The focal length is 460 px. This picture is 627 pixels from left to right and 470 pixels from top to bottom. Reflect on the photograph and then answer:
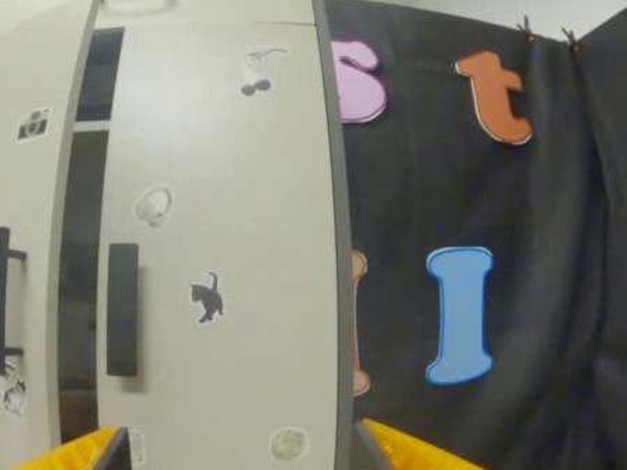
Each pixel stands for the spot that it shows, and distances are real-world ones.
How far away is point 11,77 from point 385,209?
70.5 cm

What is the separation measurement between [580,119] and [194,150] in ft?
3.315

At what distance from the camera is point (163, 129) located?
0.485 metres

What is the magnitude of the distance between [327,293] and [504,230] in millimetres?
611

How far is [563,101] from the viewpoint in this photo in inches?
39.24

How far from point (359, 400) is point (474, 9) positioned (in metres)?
1.710

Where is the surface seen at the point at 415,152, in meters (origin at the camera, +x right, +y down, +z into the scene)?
(0.219, -0.195, 0.912)

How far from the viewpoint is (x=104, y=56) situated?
0.559 metres

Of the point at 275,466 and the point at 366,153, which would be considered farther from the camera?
the point at 366,153

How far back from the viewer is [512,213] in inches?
36.63

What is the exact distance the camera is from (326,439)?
0.433 metres

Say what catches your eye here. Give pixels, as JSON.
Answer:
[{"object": "shoe cabinet", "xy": [136, 291]}]

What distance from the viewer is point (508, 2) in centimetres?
136.9

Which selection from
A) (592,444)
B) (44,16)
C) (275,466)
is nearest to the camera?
(275,466)

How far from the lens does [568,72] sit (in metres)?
1.027

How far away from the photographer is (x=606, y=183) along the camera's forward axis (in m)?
0.961

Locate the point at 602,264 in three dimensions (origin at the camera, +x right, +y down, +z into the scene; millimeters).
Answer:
(720, 74, 941)

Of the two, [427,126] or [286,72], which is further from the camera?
[427,126]
